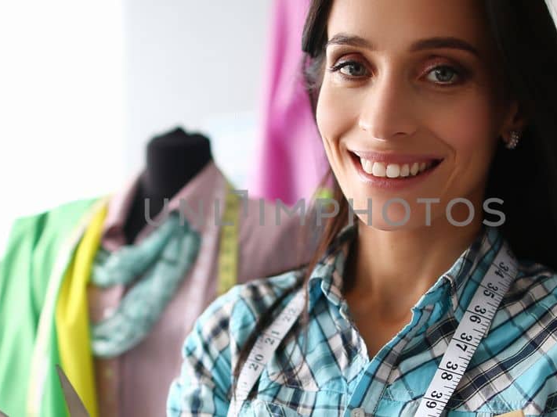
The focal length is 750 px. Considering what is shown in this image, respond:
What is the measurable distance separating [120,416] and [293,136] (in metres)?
0.71

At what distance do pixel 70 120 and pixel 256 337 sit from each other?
13.7 inches

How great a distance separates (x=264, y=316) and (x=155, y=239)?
0.38 metres

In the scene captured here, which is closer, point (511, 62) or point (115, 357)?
point (511, 62)

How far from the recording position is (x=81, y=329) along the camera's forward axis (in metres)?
0.99

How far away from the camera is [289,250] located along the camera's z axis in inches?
42.8

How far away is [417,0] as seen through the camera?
0.58m

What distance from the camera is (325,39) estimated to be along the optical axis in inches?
26.5

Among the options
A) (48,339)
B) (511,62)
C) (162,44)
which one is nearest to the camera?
(511,62)

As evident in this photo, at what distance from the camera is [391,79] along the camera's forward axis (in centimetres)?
58

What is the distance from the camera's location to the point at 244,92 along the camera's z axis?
5.82ft

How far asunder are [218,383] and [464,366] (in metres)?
0.23

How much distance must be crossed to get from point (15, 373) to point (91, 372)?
3.7 inches

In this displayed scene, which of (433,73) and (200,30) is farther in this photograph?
(200,30)

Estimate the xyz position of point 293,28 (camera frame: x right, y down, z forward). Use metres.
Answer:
(0.03, -0.37, 1.55)

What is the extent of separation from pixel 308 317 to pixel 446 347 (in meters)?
0.13

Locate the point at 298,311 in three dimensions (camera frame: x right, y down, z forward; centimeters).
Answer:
(2, 10, 69)

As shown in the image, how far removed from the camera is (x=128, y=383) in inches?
39.9

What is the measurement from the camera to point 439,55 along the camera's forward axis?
584mm

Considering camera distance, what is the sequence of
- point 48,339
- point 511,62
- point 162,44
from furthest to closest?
point 162,44 → point 48,339 → point 511,62

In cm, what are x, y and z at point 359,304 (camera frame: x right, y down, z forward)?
(8, 9, 70)

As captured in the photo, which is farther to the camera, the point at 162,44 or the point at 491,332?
the point at 162,44

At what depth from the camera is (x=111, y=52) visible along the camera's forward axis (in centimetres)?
94
